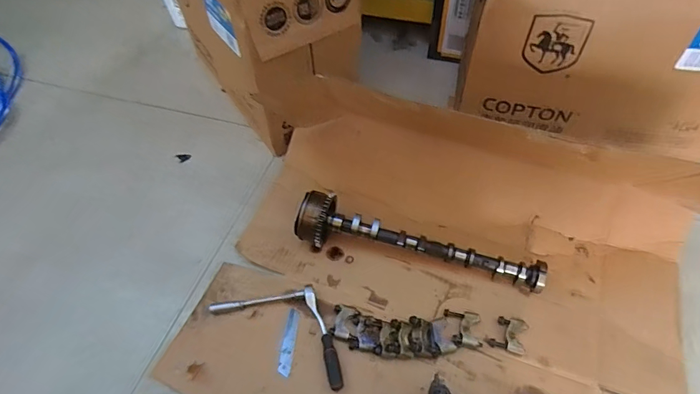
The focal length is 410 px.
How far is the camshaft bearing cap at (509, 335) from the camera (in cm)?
56.8
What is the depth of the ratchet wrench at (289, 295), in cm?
59.1
